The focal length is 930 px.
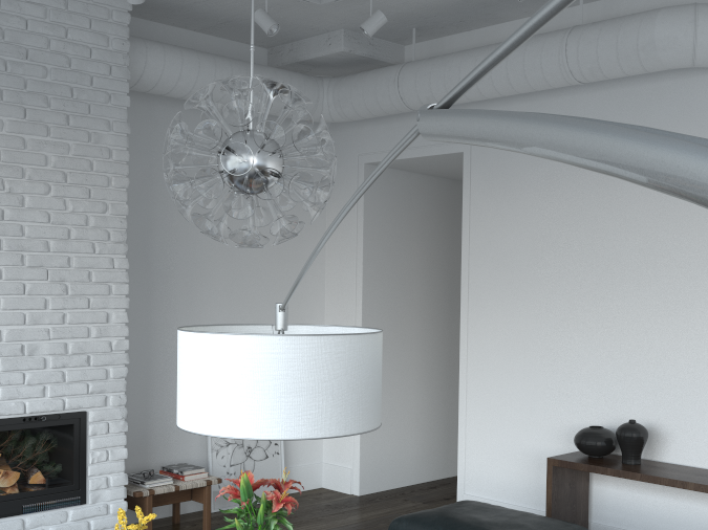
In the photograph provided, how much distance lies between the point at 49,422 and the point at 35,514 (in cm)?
49

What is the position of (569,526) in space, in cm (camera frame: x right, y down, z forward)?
(100, 121, 421)

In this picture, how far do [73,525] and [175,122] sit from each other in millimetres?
2929

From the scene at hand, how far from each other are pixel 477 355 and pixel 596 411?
36.8 inches

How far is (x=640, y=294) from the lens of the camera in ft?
16.9

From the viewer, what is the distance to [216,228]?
9.52ft

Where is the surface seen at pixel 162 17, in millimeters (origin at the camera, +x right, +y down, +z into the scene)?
(-1205, -1557, 6005)

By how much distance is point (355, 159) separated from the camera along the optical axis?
689 centimetres

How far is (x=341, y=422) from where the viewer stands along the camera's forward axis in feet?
5.92

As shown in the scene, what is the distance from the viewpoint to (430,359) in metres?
7.31

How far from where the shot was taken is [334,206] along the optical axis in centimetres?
704

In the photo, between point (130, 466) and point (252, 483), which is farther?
point (130, 466)

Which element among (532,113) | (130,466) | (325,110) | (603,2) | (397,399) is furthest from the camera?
(397,399)

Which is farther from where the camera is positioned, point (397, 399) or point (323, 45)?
point (397, 399)

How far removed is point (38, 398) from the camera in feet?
16.2

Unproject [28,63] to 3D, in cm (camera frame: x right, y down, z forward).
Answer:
(-168, -104, 495)

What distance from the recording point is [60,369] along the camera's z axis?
5.04 metres

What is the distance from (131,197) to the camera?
5.99 meters

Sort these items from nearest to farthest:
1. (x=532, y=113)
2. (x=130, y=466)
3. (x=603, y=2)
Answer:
1. (x=532, y=113)
2. (x=603, y=2)
3. (x=130, y=466)

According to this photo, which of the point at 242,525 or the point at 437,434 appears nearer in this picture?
the point at 242,525

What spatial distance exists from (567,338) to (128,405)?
2790 millimetres

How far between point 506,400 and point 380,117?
225 cm

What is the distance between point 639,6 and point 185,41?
9.53 ft
